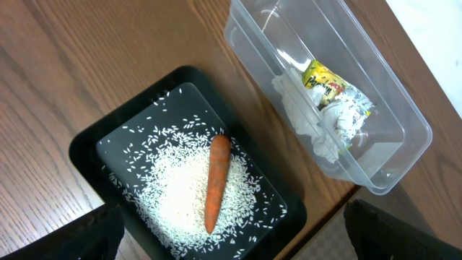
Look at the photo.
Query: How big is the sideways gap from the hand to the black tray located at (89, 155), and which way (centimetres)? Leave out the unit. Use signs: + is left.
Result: 18.2
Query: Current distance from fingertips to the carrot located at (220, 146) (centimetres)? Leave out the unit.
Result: 21.9
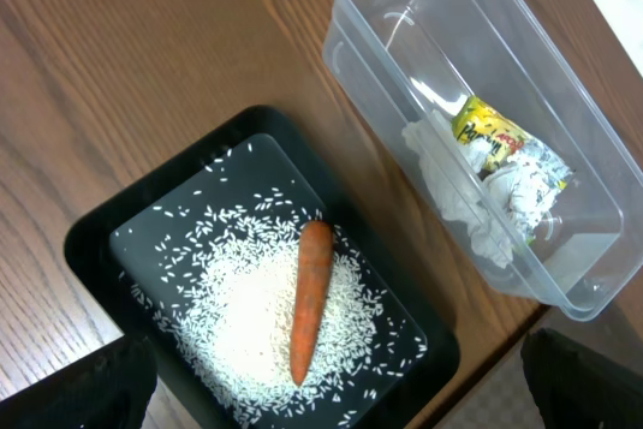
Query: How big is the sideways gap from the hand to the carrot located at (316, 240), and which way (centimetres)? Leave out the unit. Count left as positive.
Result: 1.6
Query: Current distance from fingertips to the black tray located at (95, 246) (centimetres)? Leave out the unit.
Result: 27.2
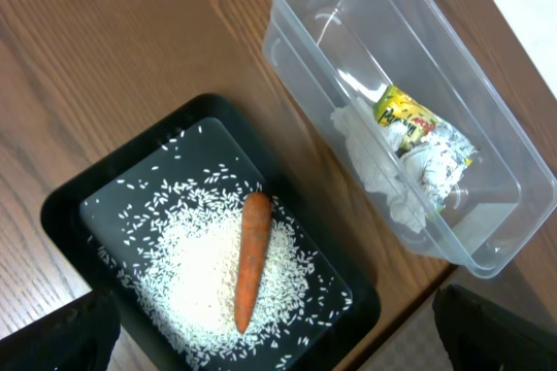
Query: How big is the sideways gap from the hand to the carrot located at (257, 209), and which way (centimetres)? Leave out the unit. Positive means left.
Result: 1.5
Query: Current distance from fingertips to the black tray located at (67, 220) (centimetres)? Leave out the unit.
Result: 26.7
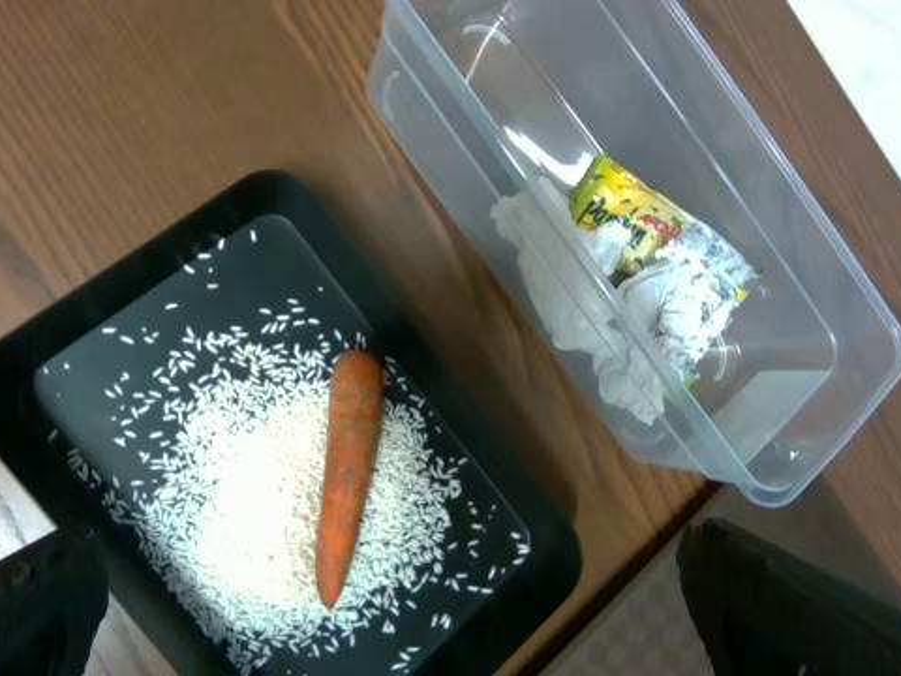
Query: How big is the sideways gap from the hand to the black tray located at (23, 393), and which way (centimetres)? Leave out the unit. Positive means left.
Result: 18.0
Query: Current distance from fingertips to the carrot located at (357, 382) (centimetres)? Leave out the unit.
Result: 21.9
